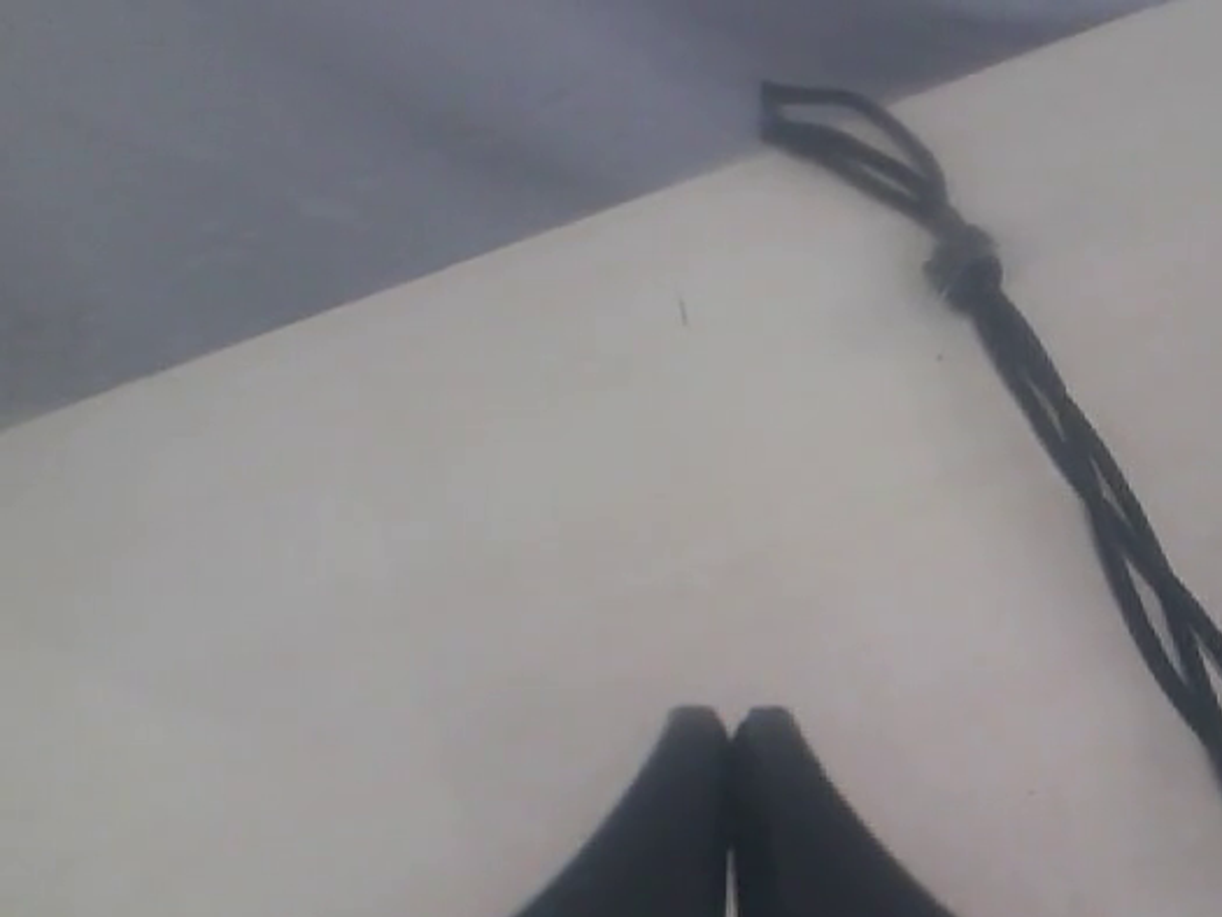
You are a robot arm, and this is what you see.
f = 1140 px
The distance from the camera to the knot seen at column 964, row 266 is 51 cm.
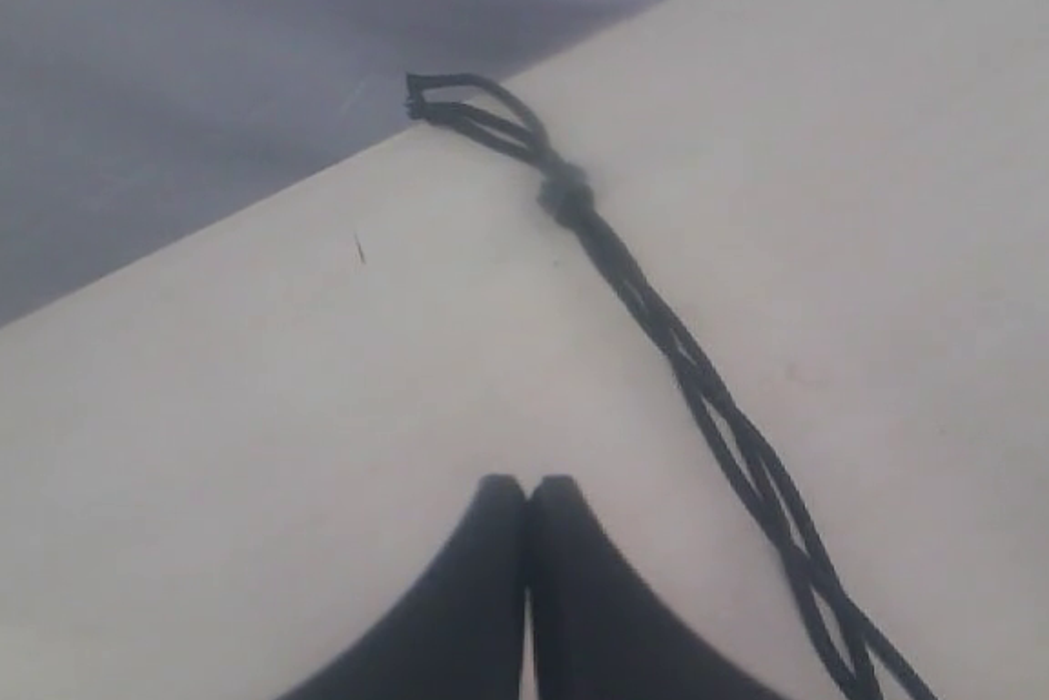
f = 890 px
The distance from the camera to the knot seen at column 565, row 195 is 52 cm.
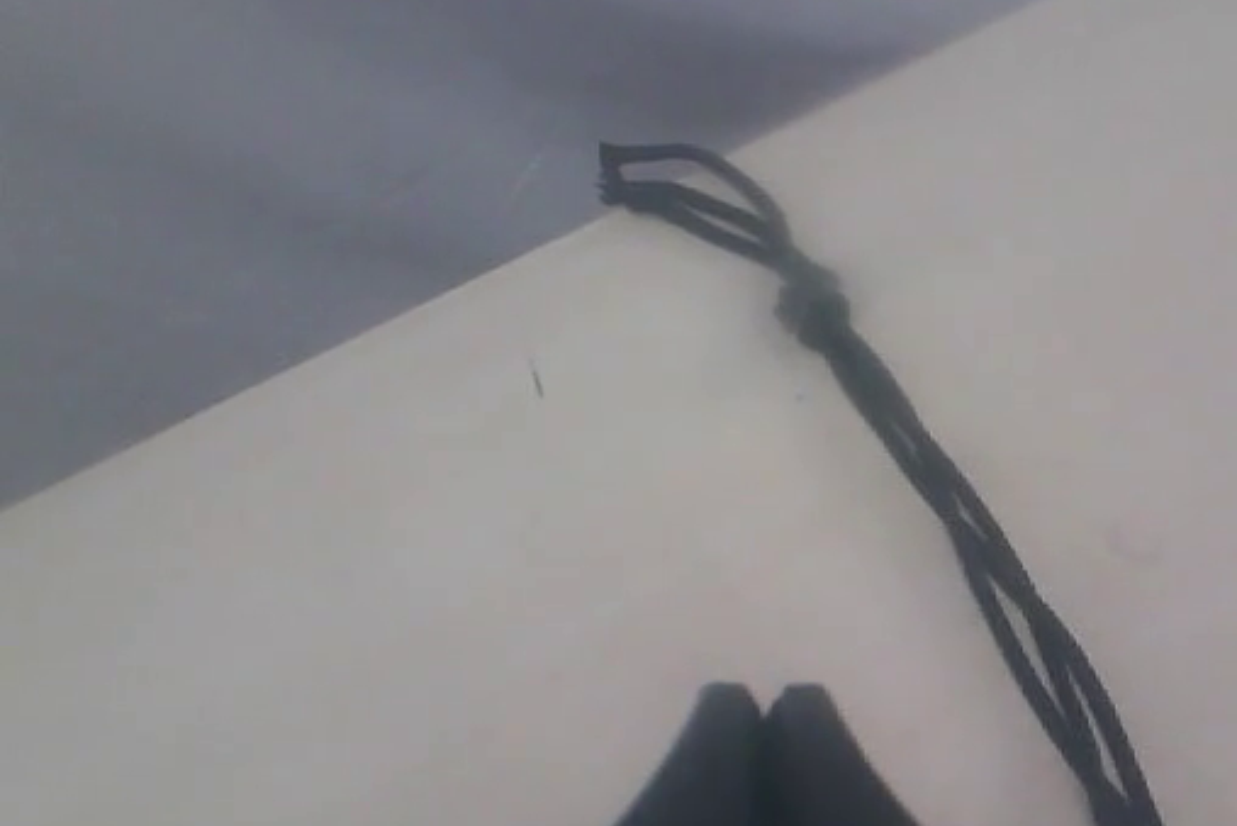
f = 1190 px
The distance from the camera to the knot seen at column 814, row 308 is 52 cm.
